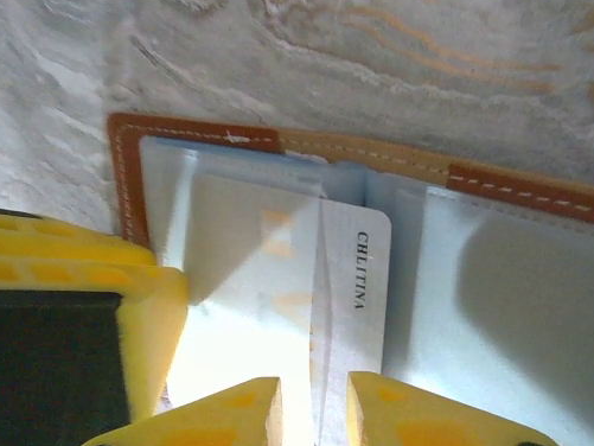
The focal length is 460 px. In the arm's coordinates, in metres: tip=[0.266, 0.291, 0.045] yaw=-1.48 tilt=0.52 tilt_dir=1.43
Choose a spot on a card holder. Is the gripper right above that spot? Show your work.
Card holder: pixel (536, 300)
Where the gripper would land: (351, 351)
Offset right in the image ≈ 0.036 m
Offset up in the image ≈ 0.020 m
Image right, in the arm's axes = (cos(yaw), sin(yaw)) = (cos(-1.48), sin(-1.48)) = (0.091, -0.996)
Image up, in the arm's axes = (-sin(yaw), cos(yaw)) = (0.996, 0.091)
Move = offset right · image right + offset up · image up = 0.036 · (0.091, -0.996) + 0.020 · (0.996, 0.091) = (0.023, -0.034) m
Goal = tip + move = (0.266, 0.291) + (0.023, -0.034) = (0.289, 0.257) m
Distance to move = √(0.023² + (-0.034)²) = 0.041 m
Lined up (within 0.02 m)? 0.041 ≥ 0.02, so no
